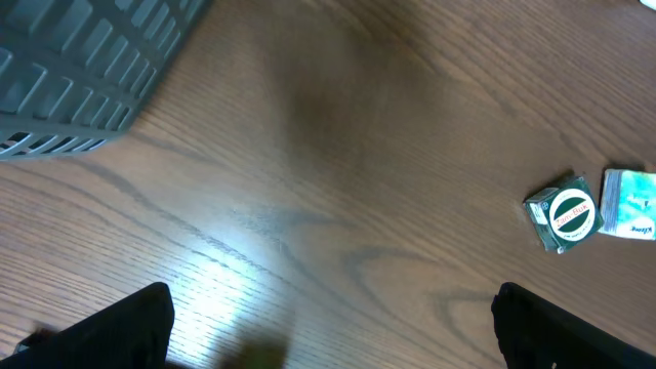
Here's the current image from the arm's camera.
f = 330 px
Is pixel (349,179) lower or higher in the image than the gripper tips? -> higher
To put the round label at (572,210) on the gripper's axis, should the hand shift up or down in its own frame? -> down
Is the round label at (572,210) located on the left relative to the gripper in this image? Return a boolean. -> false
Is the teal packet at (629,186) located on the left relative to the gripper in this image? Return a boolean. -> false
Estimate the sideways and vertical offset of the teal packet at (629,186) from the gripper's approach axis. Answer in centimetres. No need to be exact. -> 33 centimetres right / 9 centimetres down
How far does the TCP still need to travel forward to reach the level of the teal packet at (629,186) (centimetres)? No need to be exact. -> 25 centimetres
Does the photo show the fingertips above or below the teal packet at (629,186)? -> below
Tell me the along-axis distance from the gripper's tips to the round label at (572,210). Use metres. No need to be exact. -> 0.23 metres
